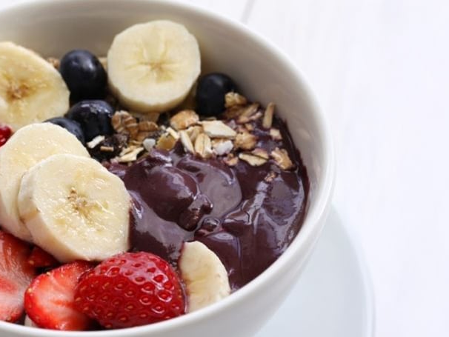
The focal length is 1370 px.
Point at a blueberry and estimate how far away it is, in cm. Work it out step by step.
Location: (84, 75)
Opposite edges: (68, 52), (98, 98)
Apparent size = √((98 - 68)² + (98 - 52)²) = 55 px
Physical size ≈ 1.6 cm
Depth = focal length × physical size / apparent size = 1370 × 1.6 / 55 = 39.9 cm
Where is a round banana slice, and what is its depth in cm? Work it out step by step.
Location: (75, 209)
Opposite edges: (26, 173), (128, 247)
Apparent size = √((128 - 26)² + (247 - 173)²) = 126 px
Physical size ≈ 3.3 cm
Depth = focal length × physical size / apparent size = 1370 × 3.3 / 126 = 35.9 cm
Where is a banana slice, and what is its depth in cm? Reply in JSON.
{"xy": [11, 87], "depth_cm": 39.9}
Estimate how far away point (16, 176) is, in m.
0.361
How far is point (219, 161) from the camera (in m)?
0.373
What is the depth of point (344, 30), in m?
0.493
